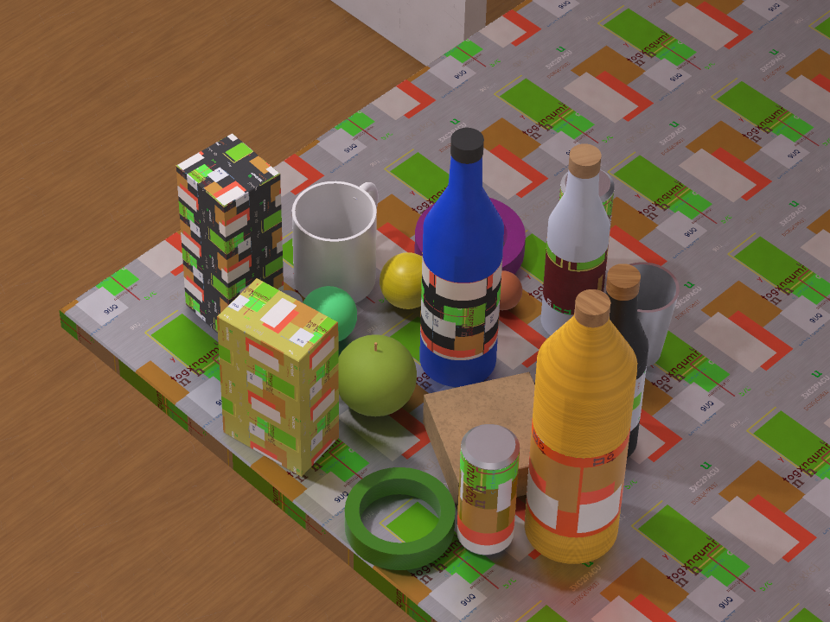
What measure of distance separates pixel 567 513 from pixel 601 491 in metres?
0.041

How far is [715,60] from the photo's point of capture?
2937 mm

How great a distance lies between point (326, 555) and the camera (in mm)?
3606

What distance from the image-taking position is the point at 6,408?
377.2cm

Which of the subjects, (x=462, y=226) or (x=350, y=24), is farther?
(x=350, y=24)

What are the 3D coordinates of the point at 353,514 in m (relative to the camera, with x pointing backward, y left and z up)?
(-2.472, 0.057, -0.189)

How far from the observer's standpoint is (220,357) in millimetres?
2484

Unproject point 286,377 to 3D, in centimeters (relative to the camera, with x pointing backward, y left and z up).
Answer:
(-243.7, 11.7, -6.1)

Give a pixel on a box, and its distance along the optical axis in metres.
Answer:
(279, 376), 2.443 metres

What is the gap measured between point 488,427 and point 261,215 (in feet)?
1.061

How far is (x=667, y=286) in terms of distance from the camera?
2.600 metres

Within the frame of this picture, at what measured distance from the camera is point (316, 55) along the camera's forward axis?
4.281 m

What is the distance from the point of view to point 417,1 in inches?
164.71

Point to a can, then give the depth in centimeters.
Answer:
(488, 489), 239.5 centimeters

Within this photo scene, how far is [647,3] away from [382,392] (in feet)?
2.280

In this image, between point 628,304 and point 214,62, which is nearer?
point 628,304

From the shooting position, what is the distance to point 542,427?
2.352m

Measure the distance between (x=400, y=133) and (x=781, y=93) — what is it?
0.420m
